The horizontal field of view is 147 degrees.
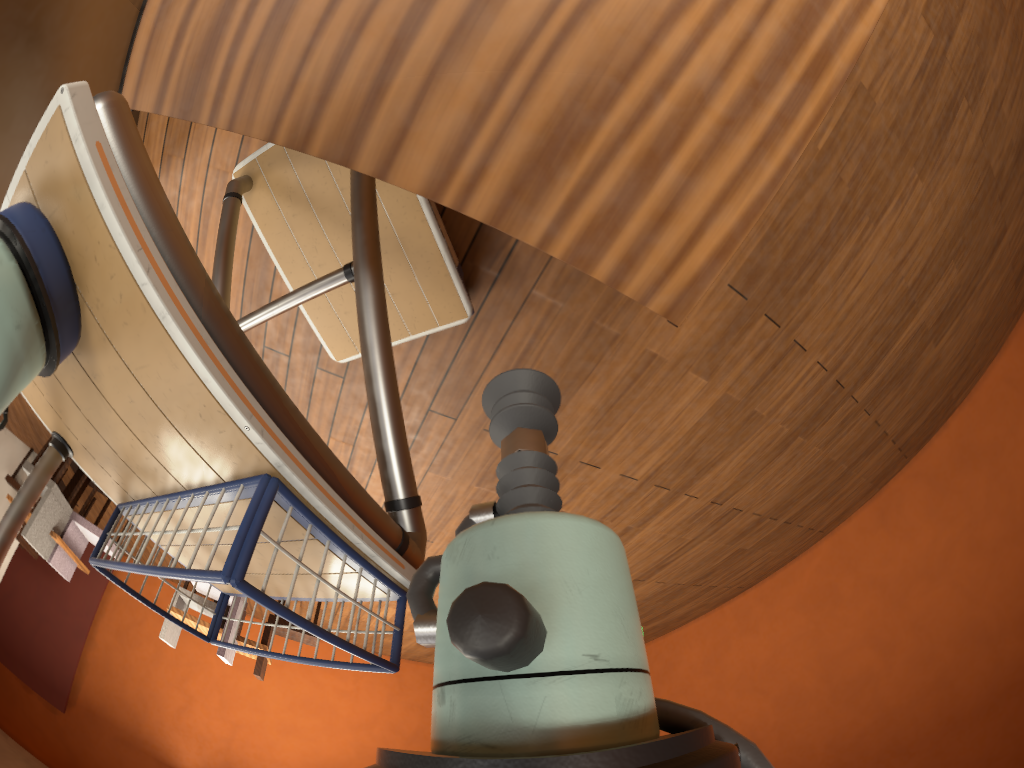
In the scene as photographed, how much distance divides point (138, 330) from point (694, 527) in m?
2.666

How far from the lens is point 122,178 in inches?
6.60

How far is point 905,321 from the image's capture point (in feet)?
4.301

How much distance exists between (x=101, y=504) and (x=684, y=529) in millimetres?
5133

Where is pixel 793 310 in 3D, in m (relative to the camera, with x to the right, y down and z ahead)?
(1.128, -0.295, 1.302)

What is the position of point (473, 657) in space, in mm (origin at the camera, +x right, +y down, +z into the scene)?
(-5, 35, 43)

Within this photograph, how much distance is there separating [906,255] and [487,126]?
198.7 centimetres

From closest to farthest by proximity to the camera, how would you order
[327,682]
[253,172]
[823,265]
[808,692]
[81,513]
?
1. [253,172]
2. [823,265]
3. [81,513]
4. [808,692]
5. [327,682]

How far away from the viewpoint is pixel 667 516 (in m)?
2.123

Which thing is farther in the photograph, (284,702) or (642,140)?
(284,702)

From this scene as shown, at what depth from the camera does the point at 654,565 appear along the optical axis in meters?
2.536

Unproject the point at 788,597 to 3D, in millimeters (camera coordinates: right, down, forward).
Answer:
(2595, 2003, 2728)

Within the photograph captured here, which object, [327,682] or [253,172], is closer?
[253,172]

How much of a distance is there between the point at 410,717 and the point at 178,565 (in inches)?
129.89

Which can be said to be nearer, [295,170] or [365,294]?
[365,294]

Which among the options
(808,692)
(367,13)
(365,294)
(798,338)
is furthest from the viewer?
(808,692)

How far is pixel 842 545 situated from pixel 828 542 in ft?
0.514

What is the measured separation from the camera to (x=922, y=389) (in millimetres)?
1607

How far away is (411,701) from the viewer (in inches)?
151.05

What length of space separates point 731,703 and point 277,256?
15.879ft

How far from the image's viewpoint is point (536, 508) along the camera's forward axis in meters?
0.084

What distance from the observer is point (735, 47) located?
0.278 m

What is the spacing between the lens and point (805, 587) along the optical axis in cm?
261.5
